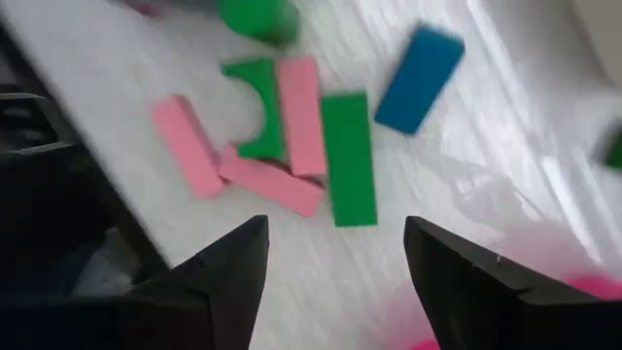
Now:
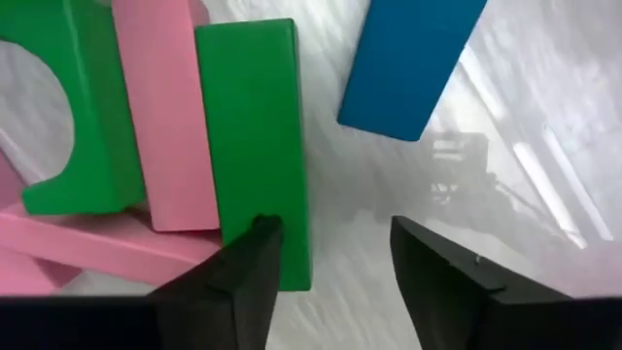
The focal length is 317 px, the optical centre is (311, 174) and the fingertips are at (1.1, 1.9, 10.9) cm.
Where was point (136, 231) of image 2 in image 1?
[280, 174]
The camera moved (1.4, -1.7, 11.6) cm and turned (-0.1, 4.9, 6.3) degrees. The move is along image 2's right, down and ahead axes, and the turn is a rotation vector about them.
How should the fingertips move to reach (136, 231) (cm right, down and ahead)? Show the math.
Same point in image 1: (280, 174)
Lens distortion: small
Without the rotation = (280, 174) rotated by (0.1, -4.9, -6.3) degrees = (253, 178)
Parallax in x = 253 − 136 = 117 px
Pixels from centre = 253 − 311 = -58 px
Depth = (focal length × move right − pixels from centre × move ahead) ÷ parallax = (317 × 1.4 − (-58) × 11.6) ÷ 117 = (443.8 − (-672.8)) ÷ 117 = 1116.6 ÷ 117 = 9.5 cm
Right of the camera = (x − centre x) × depth ÷ focal length = (136 − 311) × 9.5 ÷ 317 = -5.2 cm
Down from the camera = (y − centre y) × depth ÷ focal length = (231 − 174) × 9.5 ÷ 317 = 1.7 cm
Offset = (right, down, depth) − fingertips = (-5.2, 1.7, 9.5) − (1.1, 1.9, 10.9) = (-6.3, -0.2, -1.4) cm
Between the fingers? no
